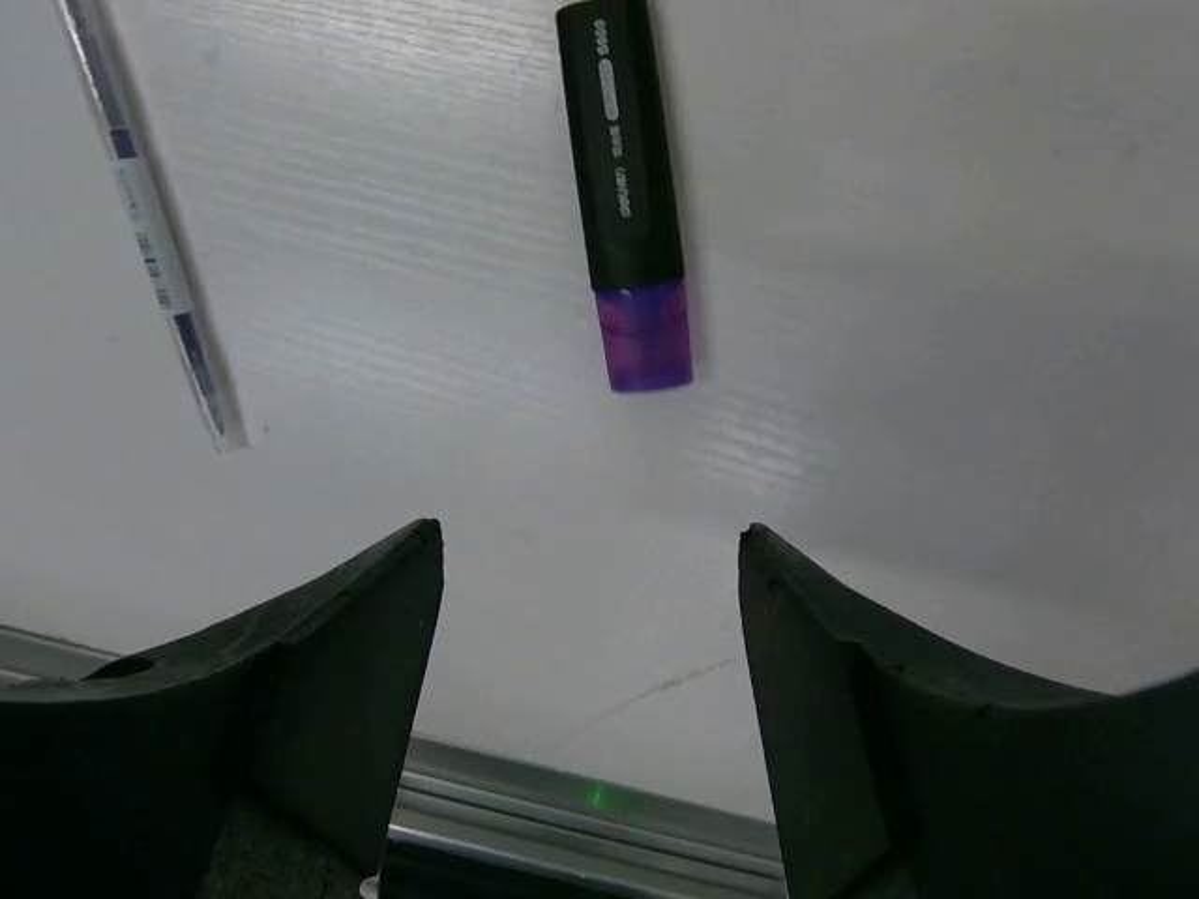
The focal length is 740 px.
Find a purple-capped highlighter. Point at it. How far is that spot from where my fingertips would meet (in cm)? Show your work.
Where the fingertips would meet: pixel (586, 538), depth: about 14.9 cm
Purple-capped highlighter: pixel (606, 36), depth: about 18.5 cm
Forward = object depth - fingertip depth = 18.5 - 14.9 = 3.6 cm
Right of the fingertips: about 0.3 cm
Down from the fingertips: about -12.2 cm
Distance = sqrt(forward^2 + right^2 + down^2) = sqrt(3.6^2 + 0.3^2 + (-12.2)^2) = 12.7 cm
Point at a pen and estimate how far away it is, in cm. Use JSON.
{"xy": [126, 158], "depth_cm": 22.3}
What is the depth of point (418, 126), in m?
0.21
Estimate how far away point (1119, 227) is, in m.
0.20
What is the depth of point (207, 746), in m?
0.07
